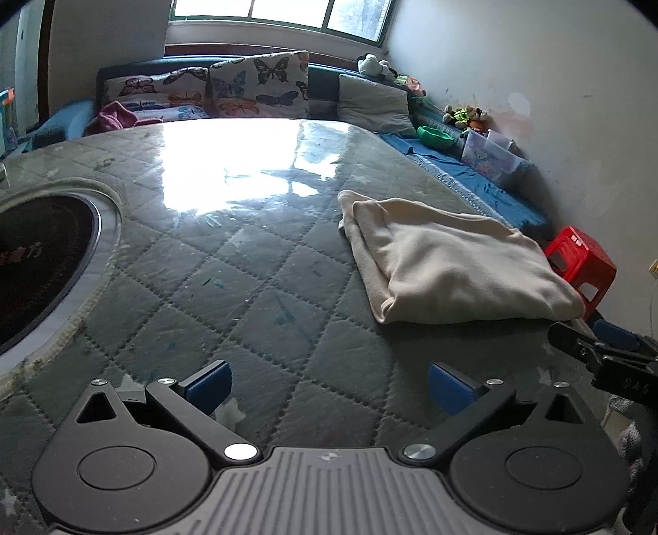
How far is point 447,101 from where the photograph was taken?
2118 millimetres

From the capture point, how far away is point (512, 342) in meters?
0.233

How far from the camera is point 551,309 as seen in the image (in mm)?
254

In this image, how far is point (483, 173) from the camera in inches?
68.32

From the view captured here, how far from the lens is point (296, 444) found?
0.138m

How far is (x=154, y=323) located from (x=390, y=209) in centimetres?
23.5

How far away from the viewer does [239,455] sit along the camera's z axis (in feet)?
0.190

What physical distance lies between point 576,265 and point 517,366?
124.9 cm

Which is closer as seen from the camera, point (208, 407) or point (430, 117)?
point (208, 407)

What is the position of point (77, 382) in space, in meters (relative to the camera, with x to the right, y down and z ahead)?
(-0.147, 0.063, 0.123)

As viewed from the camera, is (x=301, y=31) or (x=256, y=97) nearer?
(x=256, y=97)

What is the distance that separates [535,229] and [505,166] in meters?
0.462

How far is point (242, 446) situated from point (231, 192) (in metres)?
0.285

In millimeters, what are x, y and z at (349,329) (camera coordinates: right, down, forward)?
(14, 42, 205)

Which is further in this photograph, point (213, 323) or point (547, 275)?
point (547, 275)

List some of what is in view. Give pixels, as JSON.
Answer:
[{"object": "round dark inset", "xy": [36, 262]}]

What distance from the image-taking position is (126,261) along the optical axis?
0.664 ft

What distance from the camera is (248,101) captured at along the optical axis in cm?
154.5
